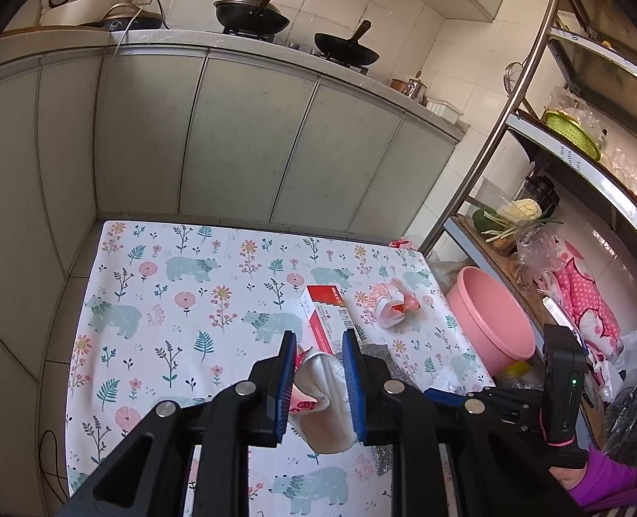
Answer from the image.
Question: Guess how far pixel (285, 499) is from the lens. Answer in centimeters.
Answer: 13.9 cm.

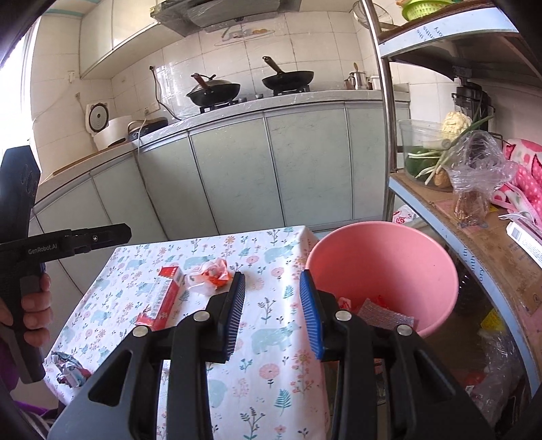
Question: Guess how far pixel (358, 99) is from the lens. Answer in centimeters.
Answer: 82.3 cm.

